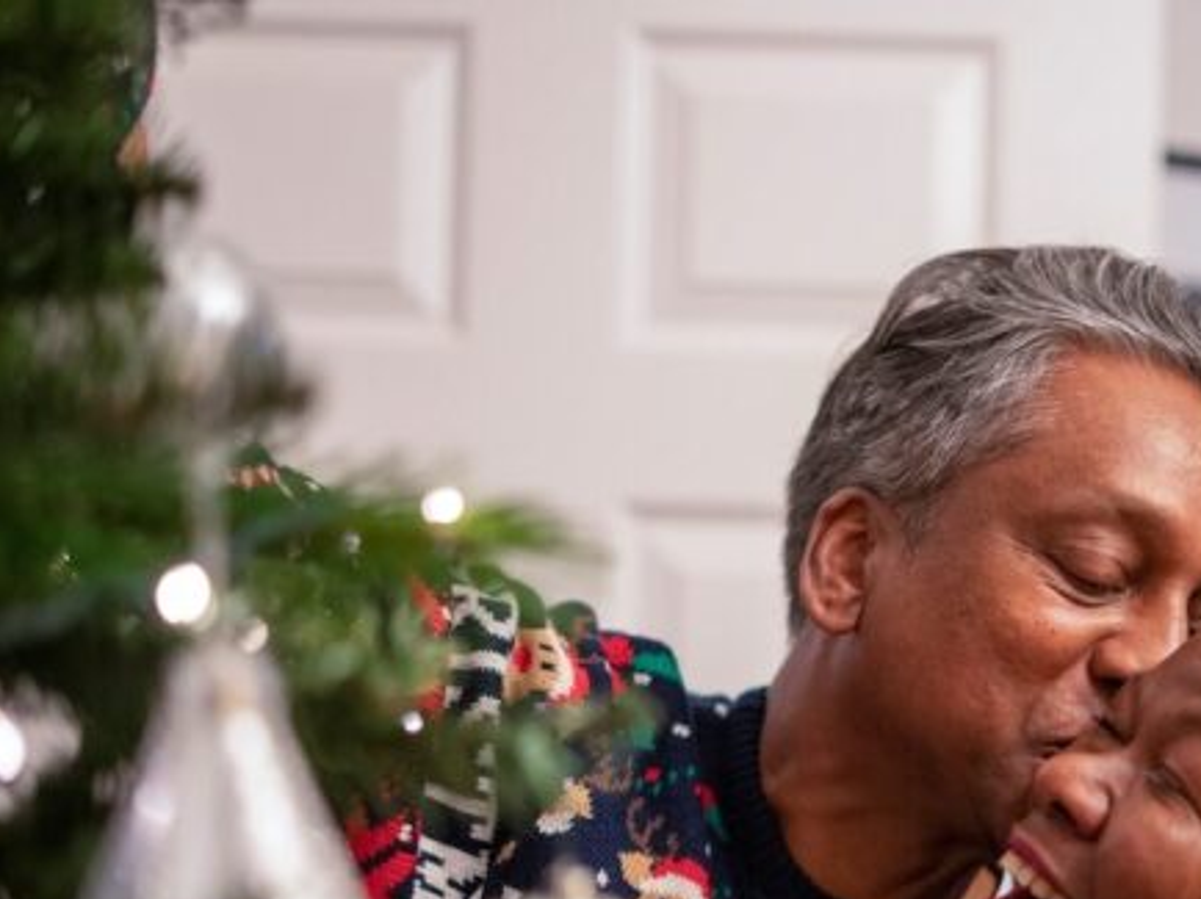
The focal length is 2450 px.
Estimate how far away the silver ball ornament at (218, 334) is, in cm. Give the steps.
Edges: (182, 238), (247, 425)
True size ~ 3.8 cm
Size in pixels = sqrt((247 - 182)**2 + (425 - 238)**2) = 198 px
Distance = focal length * true size / size in pixels = 2450 * 3.8 / 198 = 47.0 cm
